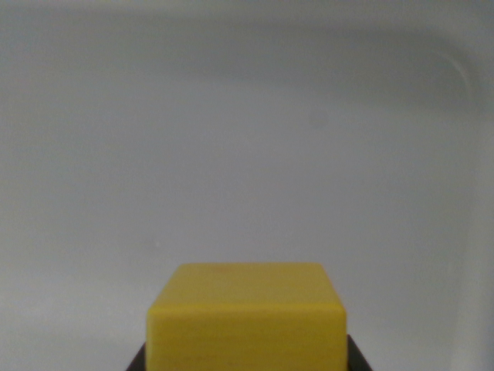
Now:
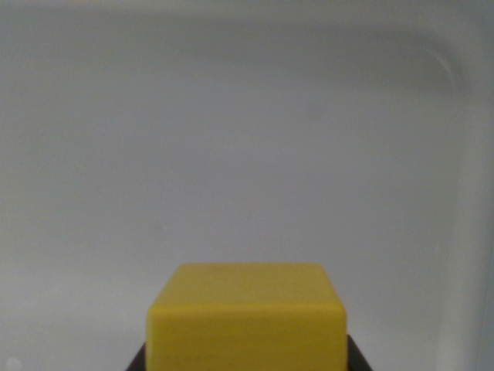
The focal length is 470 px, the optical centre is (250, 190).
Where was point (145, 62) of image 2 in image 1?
[136, 64]
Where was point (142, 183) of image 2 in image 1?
[132, 195]
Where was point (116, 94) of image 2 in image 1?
[104, 99]
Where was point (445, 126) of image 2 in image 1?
[461, 134]
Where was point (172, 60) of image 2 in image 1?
[165, 63]
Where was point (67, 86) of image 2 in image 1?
[52, 91]
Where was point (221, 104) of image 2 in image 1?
[218, 110]
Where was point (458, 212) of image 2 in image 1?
[474, 227]
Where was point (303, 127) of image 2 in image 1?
[307, 136]
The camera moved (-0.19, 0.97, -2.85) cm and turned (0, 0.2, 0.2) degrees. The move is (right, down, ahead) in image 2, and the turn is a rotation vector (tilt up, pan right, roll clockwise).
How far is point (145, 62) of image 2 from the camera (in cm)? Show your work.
Match in image 1: (136, 64)
Lens distortion: small
Corrected for the turn = (136, 64) rotated by (0, -0.2, -0.2) degrees = (134, 64)
Disparity in x = 134 − 145 = -11 px
Pixels from centre = 134 − 250 = -116 px
Depth = (focal length × move right − pixels from centre × move ahead) / disparity = (470 × (-0.19) − (-116) × (-2.85)) / (-11) = (-89.3 − 330.6) / (-11) = -419.9 / (-11) = 38.2 cm
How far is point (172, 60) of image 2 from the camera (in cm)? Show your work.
Match in image 1: (165, 63)
Lens distortion: small
Corrected for the turn = (165, 63) rotated by (0, -0.2, -0.2) degrees = (163, 63)
Disparity in x = 163 − 172 = -9 px, too small to triangulate
Estimated depth ≈ 38.2 cm
